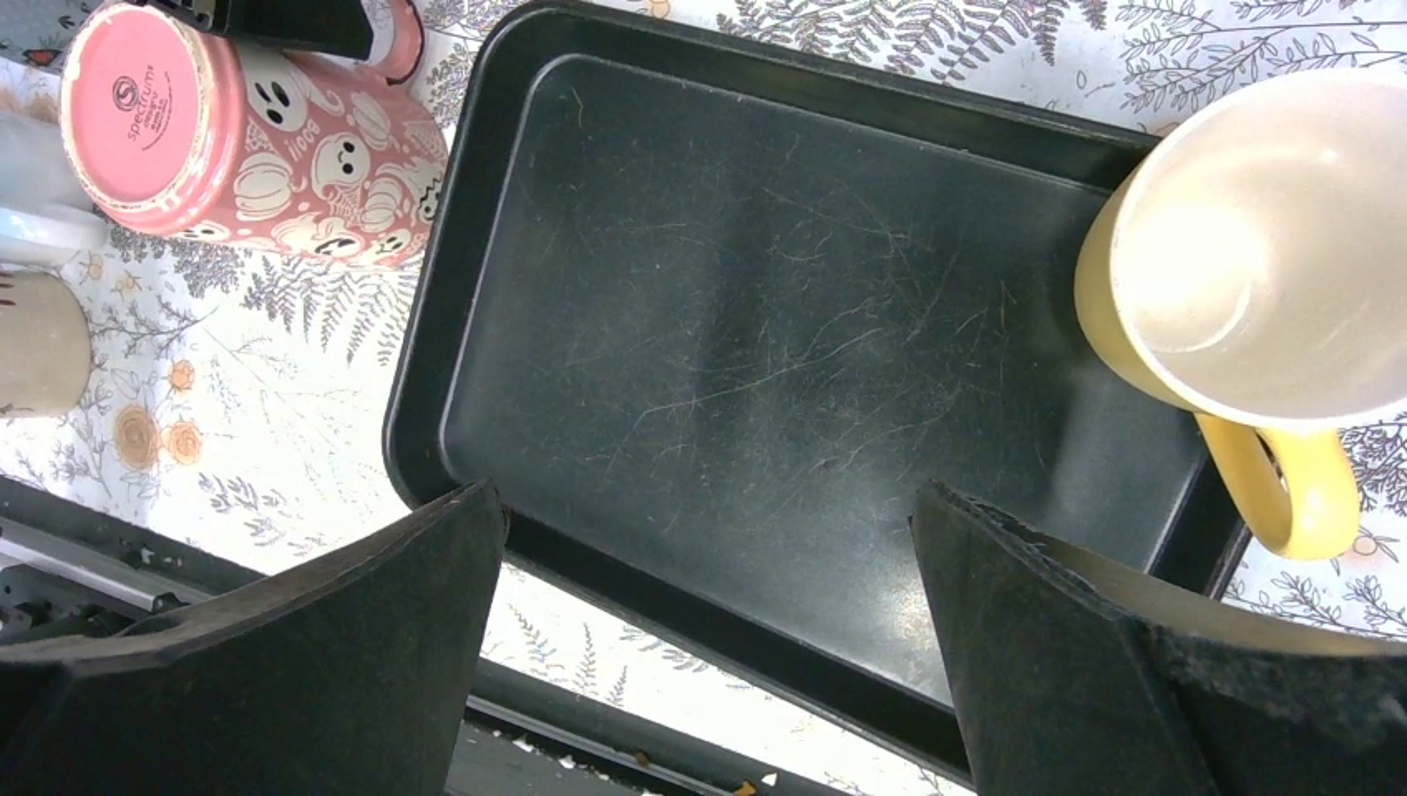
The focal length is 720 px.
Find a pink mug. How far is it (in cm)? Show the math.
Pixel: (241, 145)
Endpoints: (222, 243), (275, 52)
Size in the image = √((275 - 222)² + (243 - 52)²) = 198 px
True size ≈ 7.3 cm
Distance = focal length × true size / size in the image = 720 × 7.3 / 198 = 26.5 cm
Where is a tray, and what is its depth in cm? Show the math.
Pixel: (745, 330)
Endpoints: (763, 682), (912, 81)
Size in the image = √((912 - 763)² + (682 - 81)²) = 619 px
True size ≈ 23.9 cm
Distance = focal length × true size / size in the image = 720 × 23.9 / 619 = 27.8 cm
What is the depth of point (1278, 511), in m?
0.181
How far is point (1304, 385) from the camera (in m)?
0.181
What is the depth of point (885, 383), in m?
0.291
